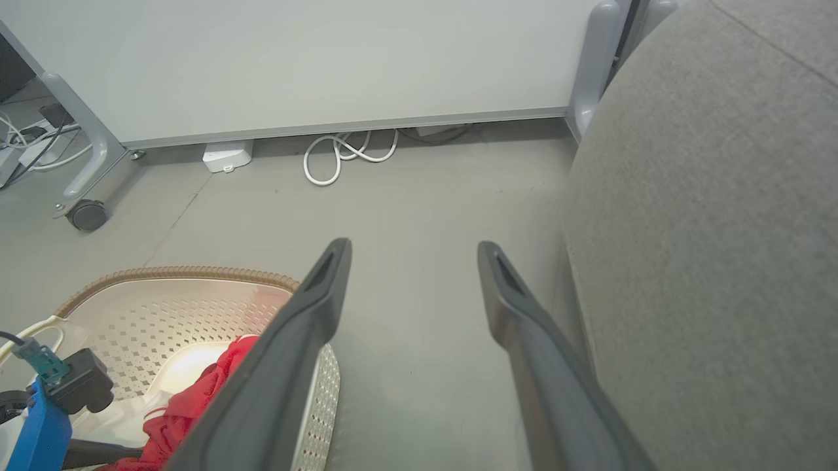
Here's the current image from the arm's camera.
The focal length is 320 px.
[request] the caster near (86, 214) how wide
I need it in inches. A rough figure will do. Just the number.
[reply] 3
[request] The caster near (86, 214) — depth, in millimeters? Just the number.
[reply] 600
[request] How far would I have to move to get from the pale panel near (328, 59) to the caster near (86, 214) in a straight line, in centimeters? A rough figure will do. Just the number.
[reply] 57
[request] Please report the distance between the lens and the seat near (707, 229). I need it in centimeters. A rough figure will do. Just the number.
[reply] 14
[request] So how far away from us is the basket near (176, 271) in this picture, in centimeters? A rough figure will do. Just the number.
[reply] 32
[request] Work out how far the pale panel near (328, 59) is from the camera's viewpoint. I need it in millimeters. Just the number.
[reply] 517
